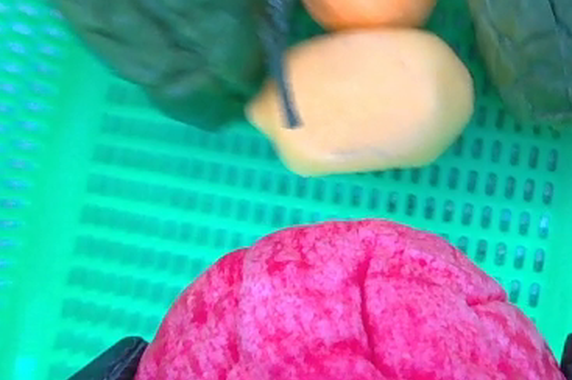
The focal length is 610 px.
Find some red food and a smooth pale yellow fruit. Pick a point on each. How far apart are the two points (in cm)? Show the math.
Red food: pixel (342, 372), depth: about 7.2 cm
Smooth pale yellow fruit: pixel (384, 95), depth: about 17.9 cm
Difference across the image: about 4.4 cm
Depth difference = 17.9 - 7.2 = 10.7 cm
Distance = sqrt(difference across the image^2 + depth difference^2) = sqrt(4.4^2 + 10.7^2) = 11.6 cm
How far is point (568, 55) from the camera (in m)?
0.170
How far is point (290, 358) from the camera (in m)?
0.074
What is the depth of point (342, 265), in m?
0.086
